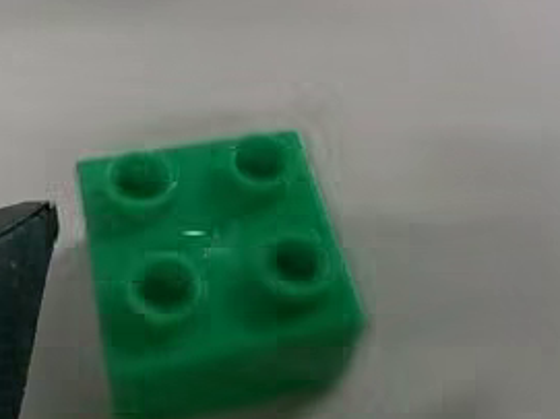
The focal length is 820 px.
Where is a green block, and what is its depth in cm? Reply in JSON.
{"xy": [228, 304], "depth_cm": 10.4}
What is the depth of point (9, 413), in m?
0.09
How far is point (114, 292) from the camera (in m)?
0.10
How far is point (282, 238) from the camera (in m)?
0.11
